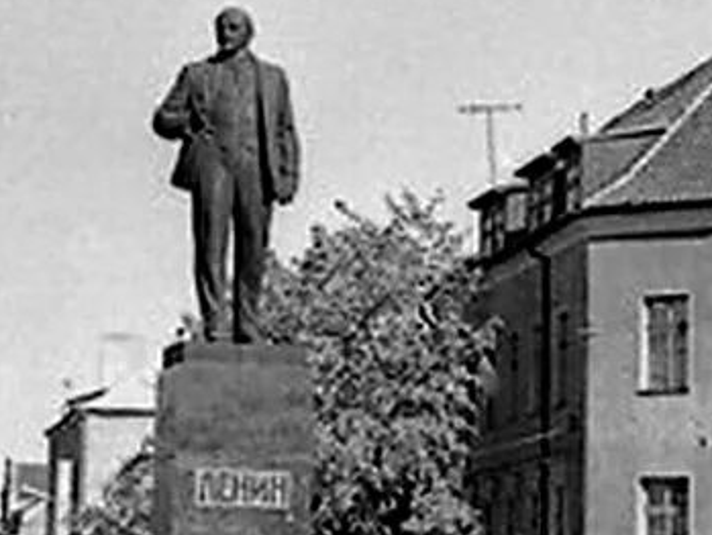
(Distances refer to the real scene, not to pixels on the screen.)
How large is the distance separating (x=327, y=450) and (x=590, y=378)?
5.20 m

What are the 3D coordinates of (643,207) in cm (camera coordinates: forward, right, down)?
(4931, 509, -106)

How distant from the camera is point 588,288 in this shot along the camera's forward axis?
50.1 metres

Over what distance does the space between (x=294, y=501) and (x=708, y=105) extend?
28777mm

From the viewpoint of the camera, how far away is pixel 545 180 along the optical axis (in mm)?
54881

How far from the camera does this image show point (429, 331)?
50.6 m

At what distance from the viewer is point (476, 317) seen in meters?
58.1

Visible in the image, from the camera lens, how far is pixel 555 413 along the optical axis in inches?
2057

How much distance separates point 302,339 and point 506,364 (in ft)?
28.5

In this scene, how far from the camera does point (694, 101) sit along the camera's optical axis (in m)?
51.6

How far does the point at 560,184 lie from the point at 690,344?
5.94m

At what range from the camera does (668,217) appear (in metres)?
49.2

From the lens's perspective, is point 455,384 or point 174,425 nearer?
point 174,425

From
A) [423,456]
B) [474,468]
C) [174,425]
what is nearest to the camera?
[174,425]

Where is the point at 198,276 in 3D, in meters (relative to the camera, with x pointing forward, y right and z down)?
(24.77, -1.40, 0.08)

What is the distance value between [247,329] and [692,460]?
2481 centimetres

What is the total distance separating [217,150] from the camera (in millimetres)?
24910

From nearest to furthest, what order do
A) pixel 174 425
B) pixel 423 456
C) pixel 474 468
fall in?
pixel 174 425 → pixel 423 456 → pixel 474 468

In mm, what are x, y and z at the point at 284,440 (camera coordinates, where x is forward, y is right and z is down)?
(24028, -619, 1495)

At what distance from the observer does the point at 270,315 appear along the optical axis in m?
48.8

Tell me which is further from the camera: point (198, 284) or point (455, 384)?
point (455, 384)

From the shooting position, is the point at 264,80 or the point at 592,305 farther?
the point at 592,305

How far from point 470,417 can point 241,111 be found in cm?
2755
